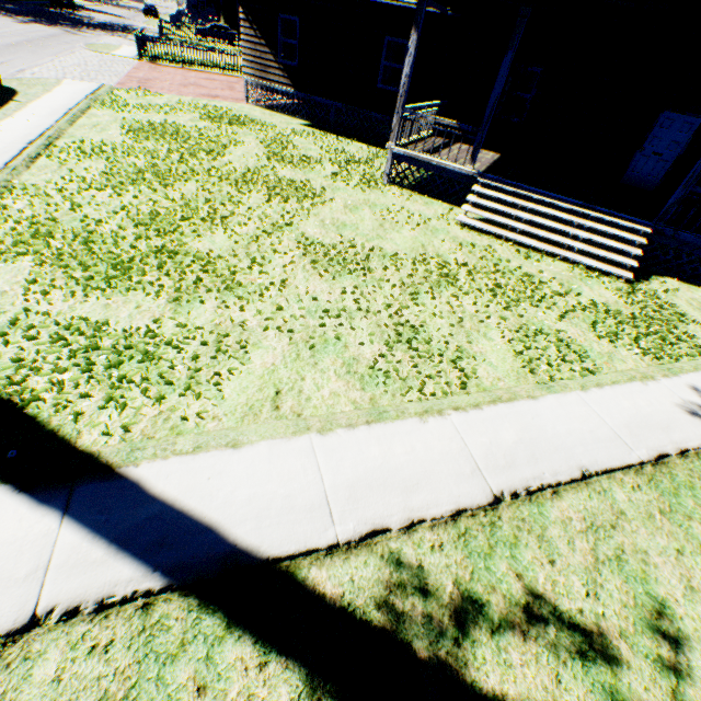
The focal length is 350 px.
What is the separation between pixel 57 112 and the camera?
1132 centimetres

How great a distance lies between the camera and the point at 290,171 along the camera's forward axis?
1096cm

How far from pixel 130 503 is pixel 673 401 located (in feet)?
23.9

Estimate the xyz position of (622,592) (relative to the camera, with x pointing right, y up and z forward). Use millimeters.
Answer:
(2501, -2219, 3221)

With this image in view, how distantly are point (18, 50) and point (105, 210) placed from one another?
20968 mm

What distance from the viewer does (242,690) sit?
238cm

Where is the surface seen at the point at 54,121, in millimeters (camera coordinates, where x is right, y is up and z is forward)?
(-8981, 6956, 10625)

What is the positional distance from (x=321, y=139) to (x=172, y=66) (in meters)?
16.4

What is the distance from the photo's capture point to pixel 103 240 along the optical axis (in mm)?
6293

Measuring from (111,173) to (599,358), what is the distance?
1130cm

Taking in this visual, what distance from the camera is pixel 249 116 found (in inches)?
616

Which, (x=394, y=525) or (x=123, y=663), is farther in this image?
(x=394, y=525)

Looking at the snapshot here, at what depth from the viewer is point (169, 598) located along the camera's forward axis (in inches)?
105

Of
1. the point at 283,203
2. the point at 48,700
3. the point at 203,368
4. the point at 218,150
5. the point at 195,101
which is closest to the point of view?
the point at 48,700

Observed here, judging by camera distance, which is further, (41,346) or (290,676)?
(41,346)

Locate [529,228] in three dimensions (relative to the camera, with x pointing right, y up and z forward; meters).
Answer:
(4.77, 3.26, 9.34)

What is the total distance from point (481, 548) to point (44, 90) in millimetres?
19669

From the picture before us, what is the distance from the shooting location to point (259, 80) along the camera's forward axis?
16.7m

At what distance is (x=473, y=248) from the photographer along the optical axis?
28.5 ft

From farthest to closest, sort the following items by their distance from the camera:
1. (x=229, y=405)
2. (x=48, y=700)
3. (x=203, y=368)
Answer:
(x=203, y=368) → (x=229, y=405) → (x=48, y=700)

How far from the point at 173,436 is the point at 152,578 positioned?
1.37m

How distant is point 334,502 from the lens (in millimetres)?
3424

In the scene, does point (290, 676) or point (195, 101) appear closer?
point (290, 676)
